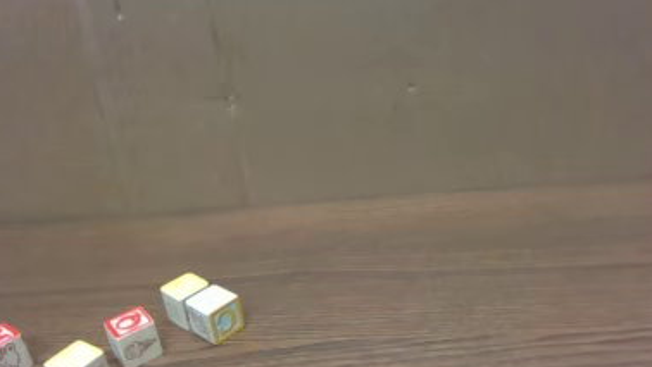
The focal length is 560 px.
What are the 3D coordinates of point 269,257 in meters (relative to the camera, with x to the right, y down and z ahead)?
(-0.054, 0.071, 0.530)

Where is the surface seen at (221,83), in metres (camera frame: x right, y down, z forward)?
(-0.112, -0.107, 0.608)

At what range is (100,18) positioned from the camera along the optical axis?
0.596m

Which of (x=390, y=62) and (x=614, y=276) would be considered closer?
(x=614, y=276)

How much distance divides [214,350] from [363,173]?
0.285 m

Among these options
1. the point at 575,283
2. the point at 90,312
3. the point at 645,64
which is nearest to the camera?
the point at 575,283

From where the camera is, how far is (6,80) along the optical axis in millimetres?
634

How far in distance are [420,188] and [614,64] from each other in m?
0.224

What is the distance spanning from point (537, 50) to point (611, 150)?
132mm

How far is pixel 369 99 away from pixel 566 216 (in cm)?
22.6

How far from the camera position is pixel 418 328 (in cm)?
40.4

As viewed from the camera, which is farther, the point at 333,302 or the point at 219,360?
the point at 333,302

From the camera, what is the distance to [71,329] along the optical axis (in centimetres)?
45.5

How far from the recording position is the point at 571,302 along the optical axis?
1.347ft

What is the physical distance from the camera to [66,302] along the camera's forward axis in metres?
0.499

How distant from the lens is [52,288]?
0.527 meters

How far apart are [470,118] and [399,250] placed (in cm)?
17.1

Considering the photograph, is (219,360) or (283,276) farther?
(283,276)

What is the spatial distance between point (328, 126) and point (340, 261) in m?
0.168

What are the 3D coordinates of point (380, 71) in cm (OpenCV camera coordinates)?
(5.5, -11.4, 58.5)

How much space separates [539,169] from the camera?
0.602 m

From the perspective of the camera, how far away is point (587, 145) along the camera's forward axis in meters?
0.588

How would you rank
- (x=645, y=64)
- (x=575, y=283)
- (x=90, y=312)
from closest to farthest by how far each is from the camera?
1. (x=575, y=283)
2. (x=90, y=312)
3. (x=645, y=64)
